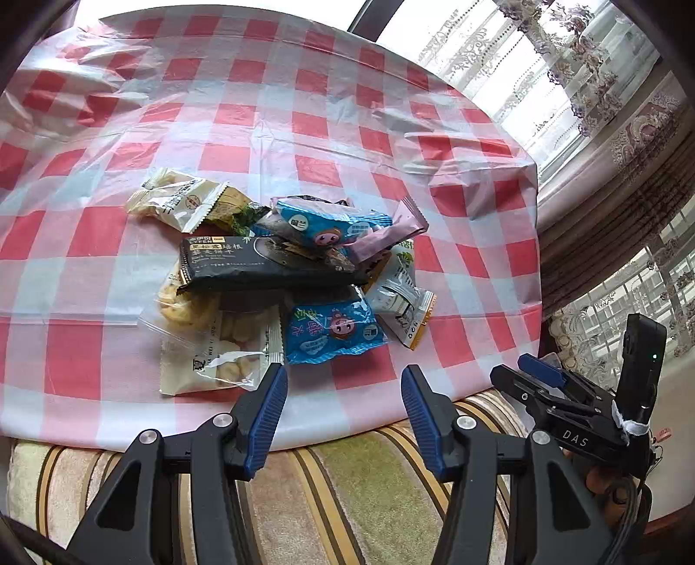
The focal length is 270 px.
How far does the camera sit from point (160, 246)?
17.3 centimetres

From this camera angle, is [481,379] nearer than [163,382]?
No

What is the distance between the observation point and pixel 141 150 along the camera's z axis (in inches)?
7.86

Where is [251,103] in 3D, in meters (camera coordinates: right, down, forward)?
(-0.133, -0.288, 0.298)

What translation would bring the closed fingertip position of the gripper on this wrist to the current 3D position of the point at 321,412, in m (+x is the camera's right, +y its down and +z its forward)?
(-0.015, 0.042, 0.042)

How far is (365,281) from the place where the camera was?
19.9 centimetres

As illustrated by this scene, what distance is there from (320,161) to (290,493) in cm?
34.1

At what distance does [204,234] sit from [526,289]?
44.7 cm

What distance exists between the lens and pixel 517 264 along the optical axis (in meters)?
0.37

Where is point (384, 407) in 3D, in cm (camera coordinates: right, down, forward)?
(3.2, 8.2, 19.2)

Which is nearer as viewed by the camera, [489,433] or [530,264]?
[489,433]

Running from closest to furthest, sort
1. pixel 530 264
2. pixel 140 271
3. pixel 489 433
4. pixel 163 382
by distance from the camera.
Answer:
pixel 489 433
pixel 163 382
pixel 140 271
pixel 530 264

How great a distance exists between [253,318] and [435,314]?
182mm

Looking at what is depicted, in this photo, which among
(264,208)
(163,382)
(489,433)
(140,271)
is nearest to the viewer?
(489,433)

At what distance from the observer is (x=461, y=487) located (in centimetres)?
4.9

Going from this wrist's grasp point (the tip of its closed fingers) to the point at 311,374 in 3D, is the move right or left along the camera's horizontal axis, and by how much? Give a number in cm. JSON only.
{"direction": "left", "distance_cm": 2.2}

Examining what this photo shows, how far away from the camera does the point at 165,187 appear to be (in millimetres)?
179

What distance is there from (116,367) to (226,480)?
138mm

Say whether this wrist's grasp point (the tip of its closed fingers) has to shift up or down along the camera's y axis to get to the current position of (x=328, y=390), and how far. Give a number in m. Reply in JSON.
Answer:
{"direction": "down", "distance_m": 0.029}

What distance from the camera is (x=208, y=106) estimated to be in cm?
26.9

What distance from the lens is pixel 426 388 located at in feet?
0.31

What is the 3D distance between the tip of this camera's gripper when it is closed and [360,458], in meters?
0.06

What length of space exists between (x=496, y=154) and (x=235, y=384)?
492 mm

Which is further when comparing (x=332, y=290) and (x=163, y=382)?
(x=332, y=290)

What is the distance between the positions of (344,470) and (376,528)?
0.04 m

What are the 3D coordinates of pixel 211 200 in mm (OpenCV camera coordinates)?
(-109, -83, 192)

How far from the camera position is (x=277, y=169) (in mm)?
268
